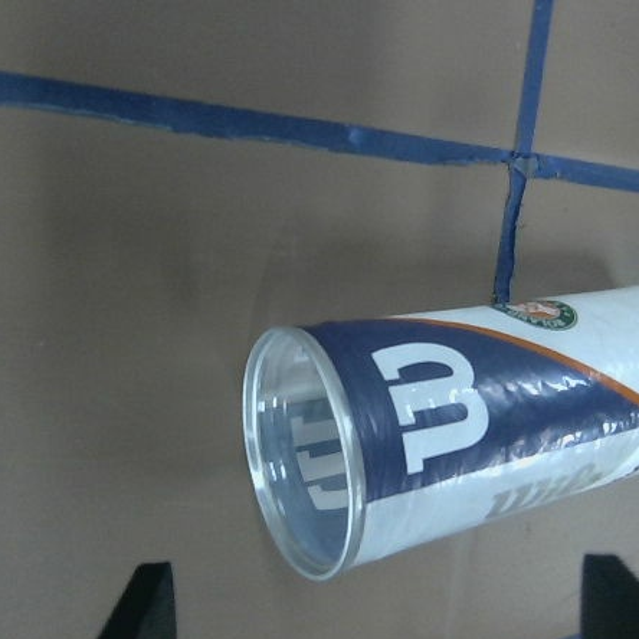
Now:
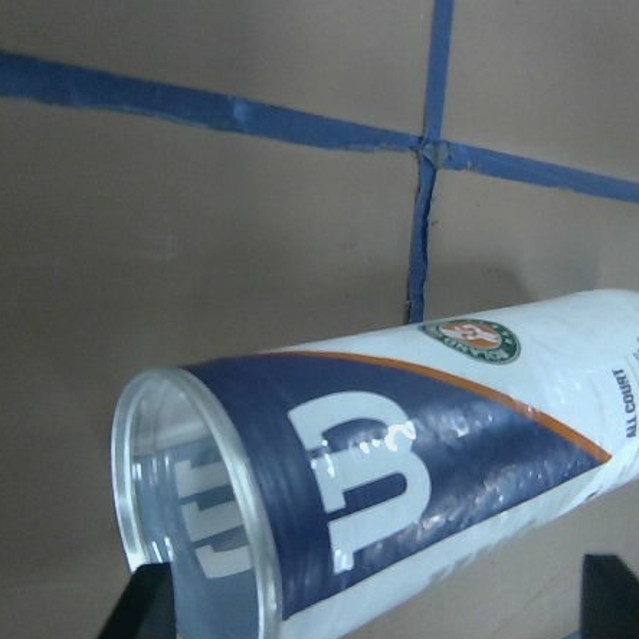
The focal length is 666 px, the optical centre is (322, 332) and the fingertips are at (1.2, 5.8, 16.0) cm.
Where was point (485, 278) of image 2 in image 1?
[571, 273]
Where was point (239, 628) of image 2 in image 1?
[335, 536]
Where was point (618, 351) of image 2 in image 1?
out of view
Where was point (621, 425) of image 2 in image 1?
out of view
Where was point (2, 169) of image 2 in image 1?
[175, 187]
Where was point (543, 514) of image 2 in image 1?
[601, 461]
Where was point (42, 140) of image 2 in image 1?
[204, 164]
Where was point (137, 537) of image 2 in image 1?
[259, 456]
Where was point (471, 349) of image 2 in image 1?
[531, 318]
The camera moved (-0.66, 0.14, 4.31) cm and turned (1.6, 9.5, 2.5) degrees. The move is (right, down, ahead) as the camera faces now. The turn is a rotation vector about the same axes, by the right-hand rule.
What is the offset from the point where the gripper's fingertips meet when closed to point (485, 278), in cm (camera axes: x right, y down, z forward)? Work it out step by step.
Same point in image 1: (571, 273)
Lens distortion: small
Corrected for the turn = (571, 273) rotated by (-1.6, -9.5, -2.5) degrees = (449, 286)
Shift in x = 449 − 485 = -36 px
Pixels from centre = 449 − 322 = 127 px
Depth = (focal length × move right − pixels from centre × move ahead) ÷ shift = (666 × (-0.66) − 127 × 4.31) ÷ (-36) = (-439.56 − 547.37) ÷ (-36) = -986.93 ÷ (-36) = 27.4 cm
Right of the camera = (x − centre x) × depth ÷ focal length = (485 − 322) × 27.4 ÷ 666 = 6.7 cm
Down from the camera = (y − centre y) × depth ÷ focal length = (278 − 332) × 27.4 ÷ 666 = -2.2 cm
Offset = (right, down, depth) − fingertips = (6.7, -2.2, 27.4) − (1.2, 5.8, 16.0) = (5.5, -8.0, 11.4) cm
Is that point where the fingertips would close? no
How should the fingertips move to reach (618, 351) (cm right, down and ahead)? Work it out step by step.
Same point in image 1: out of view, so can't triangulate
Estimated depth ≈ 21.1 cm
Right of the camera = (x − centre x) × depth ÷ focal length = (618 − 322) × 21.1 ÷ 666 = 9.4 cm
Down from the camera = (y − centre y) × depth ÷ focal length = (351 − 332) × 21.1 ÷ 666 = 0.6 cm
Offset = (right, down, depth) − fingertips = (9.4, 0.6, 21.1) − (1.2, 5.8, 16.0) = (8.2, -5.2, 5.1) cm
Is that point where the fingertips would close? no
